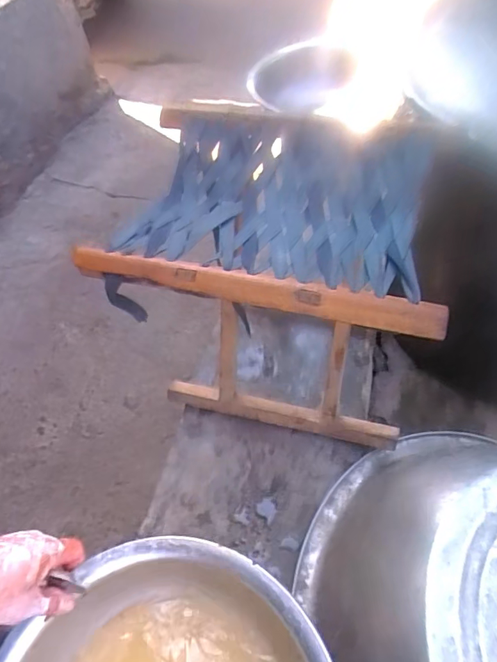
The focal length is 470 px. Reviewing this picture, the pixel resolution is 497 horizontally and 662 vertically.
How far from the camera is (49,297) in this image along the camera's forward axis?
1231 mm

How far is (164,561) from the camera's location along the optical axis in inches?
18.71

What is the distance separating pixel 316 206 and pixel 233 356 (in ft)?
0.81

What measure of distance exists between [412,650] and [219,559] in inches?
7.33

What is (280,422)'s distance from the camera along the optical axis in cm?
63.3

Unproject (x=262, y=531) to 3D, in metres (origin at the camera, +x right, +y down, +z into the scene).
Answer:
(0.017, 0.247, 0.574)

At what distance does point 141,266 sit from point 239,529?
35.5cm

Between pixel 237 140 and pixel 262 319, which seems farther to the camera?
pixel 262 319

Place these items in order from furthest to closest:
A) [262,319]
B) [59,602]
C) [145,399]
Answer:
[145,399] > [262,319] > [59,602]

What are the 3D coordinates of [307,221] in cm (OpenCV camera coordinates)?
(5.6, -10.5, 44.4)

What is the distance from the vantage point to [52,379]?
1.07 metres

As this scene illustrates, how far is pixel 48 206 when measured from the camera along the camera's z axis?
143.2cm

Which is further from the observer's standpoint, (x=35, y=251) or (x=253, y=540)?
(x=35, y=251)

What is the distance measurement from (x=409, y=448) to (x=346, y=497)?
4.81 inches

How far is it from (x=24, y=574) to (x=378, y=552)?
13.11 inches

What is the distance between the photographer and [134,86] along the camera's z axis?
1694 mm

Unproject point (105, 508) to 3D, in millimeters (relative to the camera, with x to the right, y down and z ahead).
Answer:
(-274, 340, 891)

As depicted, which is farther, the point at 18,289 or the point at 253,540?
the point at 18,289

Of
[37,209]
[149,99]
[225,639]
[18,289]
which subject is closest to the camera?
[225,639]

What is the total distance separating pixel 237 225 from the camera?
44.1cm

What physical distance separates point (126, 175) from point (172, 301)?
599mm

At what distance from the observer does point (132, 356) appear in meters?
1.08

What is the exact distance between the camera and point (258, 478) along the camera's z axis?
0.61m
